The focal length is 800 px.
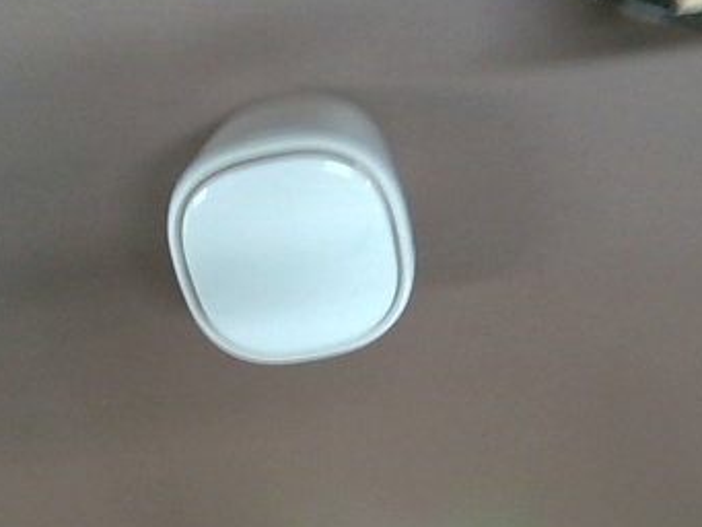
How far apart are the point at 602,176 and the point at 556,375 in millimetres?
168

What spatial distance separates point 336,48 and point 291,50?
0.099 ft

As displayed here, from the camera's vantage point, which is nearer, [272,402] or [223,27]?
[223,27]

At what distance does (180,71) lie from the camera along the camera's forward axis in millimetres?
539

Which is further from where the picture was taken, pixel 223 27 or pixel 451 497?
pixel 451 497

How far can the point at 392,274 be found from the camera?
445mm

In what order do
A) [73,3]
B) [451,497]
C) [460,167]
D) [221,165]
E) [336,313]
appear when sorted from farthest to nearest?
[451,497], [460,167], [73,3], [336,313], [221,165]

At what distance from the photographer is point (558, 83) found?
0.55 meters

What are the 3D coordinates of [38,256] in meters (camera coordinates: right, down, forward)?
(-0.233, -0.005, 0.593)

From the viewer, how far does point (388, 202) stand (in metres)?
0.43

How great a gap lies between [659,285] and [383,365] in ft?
0.73

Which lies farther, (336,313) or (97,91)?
(97,91)

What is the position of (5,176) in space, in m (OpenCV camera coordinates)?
(-0.246, -0.062, 0.568)

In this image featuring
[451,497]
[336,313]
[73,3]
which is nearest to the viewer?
[336,313]

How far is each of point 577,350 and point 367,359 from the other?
0.17 meters

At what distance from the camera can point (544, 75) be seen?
0.54 metres

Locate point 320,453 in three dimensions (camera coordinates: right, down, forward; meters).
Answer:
(-0.026, 0.162, 0.667)

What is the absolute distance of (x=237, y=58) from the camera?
1.760 ft

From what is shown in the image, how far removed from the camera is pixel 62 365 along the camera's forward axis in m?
0.63

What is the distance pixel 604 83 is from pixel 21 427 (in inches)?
20.76

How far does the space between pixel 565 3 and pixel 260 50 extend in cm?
20.2

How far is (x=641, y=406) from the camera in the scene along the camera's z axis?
25.54 inches

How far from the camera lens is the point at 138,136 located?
55.8cm
